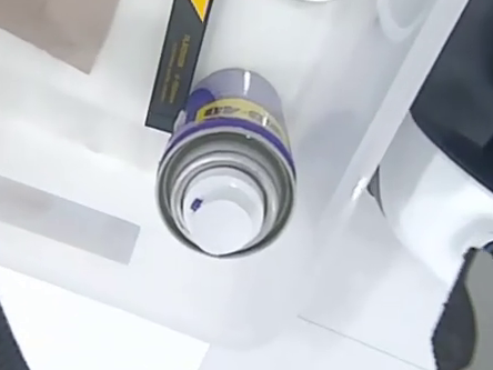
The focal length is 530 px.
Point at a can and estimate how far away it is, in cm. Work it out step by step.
Position in the image: (227, 162)
Endpoints: (160, 163), (293, 163)
Apparent span = 293 − 160 = 133 px
True span ≈ 4.0 cm
Distance from the camera = focal length × true span / apparent span = 530 × 4.0 / 133 = 15.9 cm
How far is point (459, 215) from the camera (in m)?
0.666
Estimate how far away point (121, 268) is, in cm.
19.0
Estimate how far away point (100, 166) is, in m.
0.256
